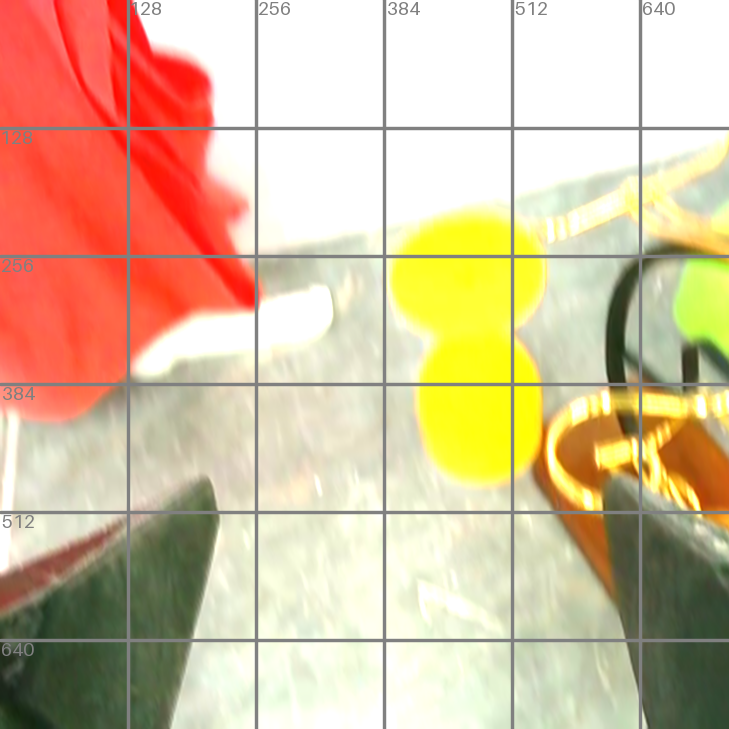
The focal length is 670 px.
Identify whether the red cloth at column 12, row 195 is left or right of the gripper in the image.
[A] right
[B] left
B
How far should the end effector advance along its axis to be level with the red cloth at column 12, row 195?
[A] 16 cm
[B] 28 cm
B
